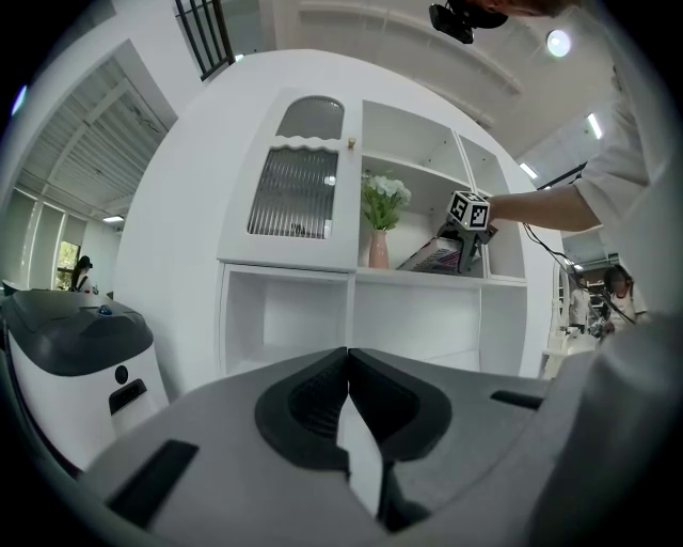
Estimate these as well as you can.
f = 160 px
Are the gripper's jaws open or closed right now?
Closed, or nearly so

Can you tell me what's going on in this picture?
A wide-angle view over a gripper shows a white cabinet with a vase of white flowers, while a person's arm reaches in from the right with a marker-covered device near a box-like or book-like item on the shelf.

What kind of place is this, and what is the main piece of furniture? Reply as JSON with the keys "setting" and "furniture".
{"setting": "indoor room", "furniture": "white cabinet with open shelves"}

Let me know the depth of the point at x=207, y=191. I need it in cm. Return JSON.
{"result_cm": 52.4}

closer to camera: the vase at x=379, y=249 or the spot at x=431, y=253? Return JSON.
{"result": "spot at x=431, y=253"}

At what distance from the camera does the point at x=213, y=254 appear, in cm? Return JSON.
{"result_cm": 50.3}

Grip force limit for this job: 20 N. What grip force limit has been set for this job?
20 N

